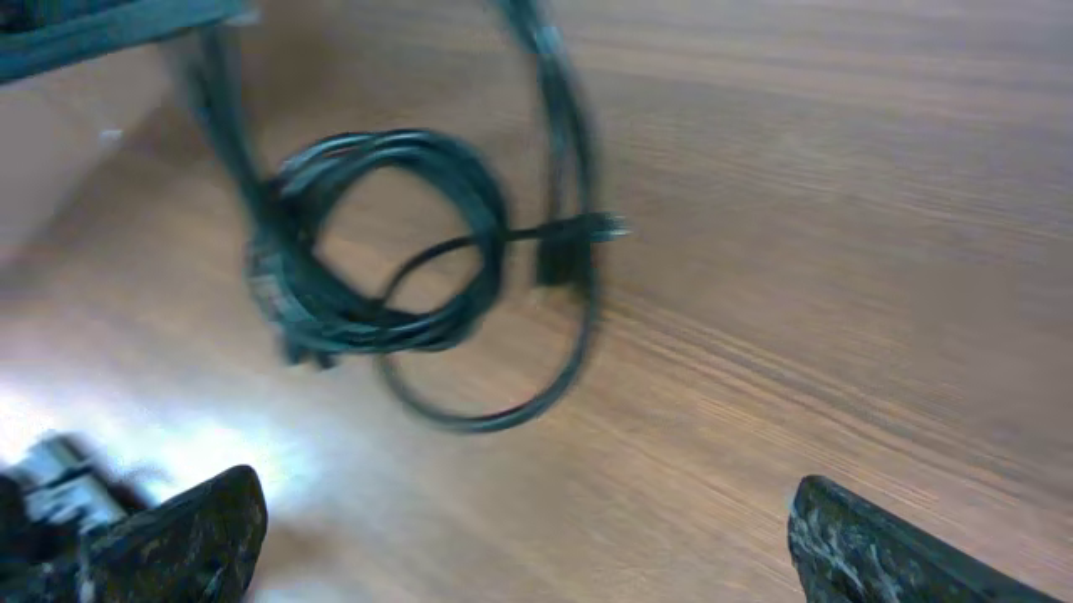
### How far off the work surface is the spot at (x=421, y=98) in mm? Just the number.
0

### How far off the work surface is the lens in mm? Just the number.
389

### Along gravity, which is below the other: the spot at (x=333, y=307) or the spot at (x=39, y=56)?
spot at (x=333, y=307)

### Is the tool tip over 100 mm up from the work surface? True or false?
True

